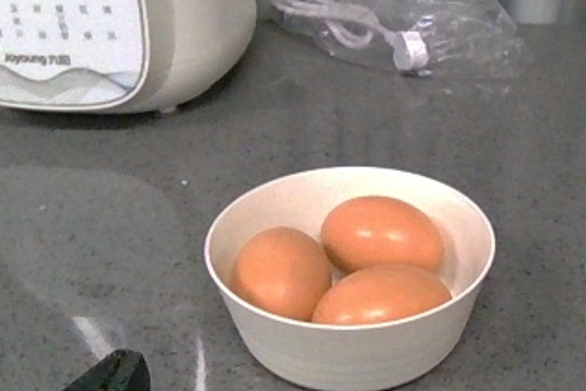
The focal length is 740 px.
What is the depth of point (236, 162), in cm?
46.5
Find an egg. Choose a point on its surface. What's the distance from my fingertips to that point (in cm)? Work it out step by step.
Where the fingertips would meet: pixel (432, 371), depth: about 10.0 cm
Egg: pixel (382, 293), depth: about 27.7 cm
Forward = object depth - fingertip depth = 27.7 - 10.0 = 17.7 cm
Right of the fingertips: about -0.5 cm
Down from the fingertips: about 1.0 cm
Straight-line distance = sqrt(forward^2 + right^2 + down^2) = sqrt(17.7^2 + (-0.5)^2 + 1.0^2) = 17.7 cm
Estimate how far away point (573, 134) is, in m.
0.499
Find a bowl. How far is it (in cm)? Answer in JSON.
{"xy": [312, 354], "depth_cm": 26.9}
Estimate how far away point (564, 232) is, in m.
0.392
